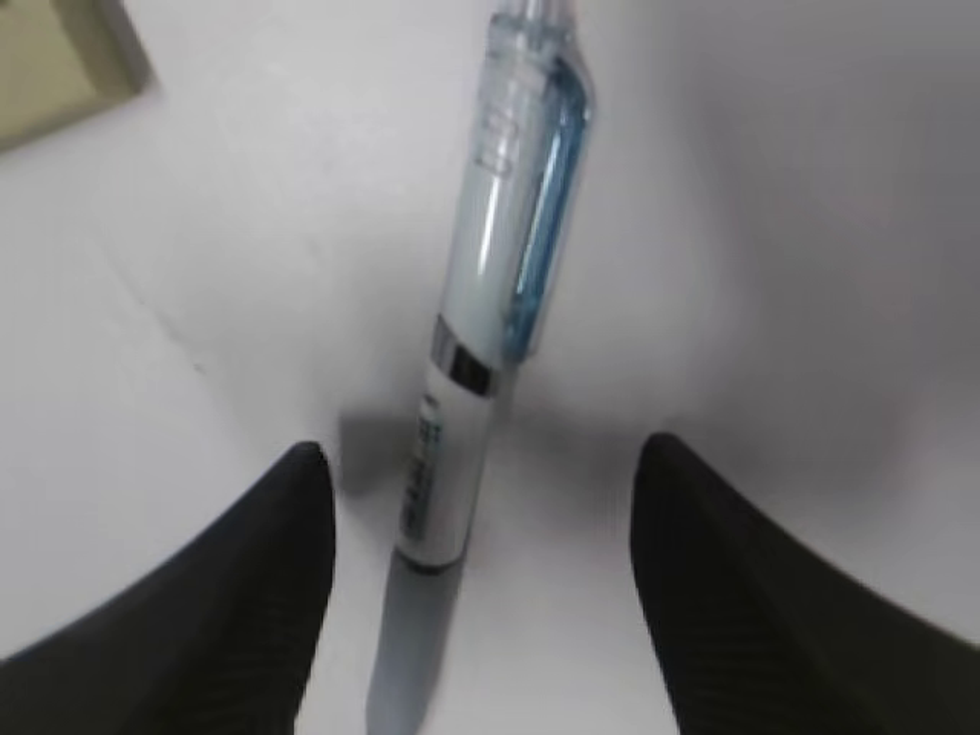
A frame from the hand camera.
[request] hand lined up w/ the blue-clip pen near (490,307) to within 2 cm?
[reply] No.
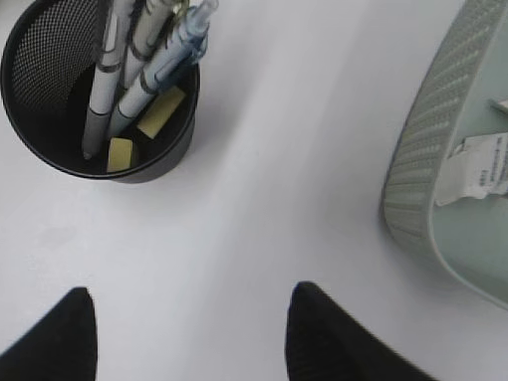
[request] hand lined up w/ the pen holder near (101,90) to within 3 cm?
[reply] No.
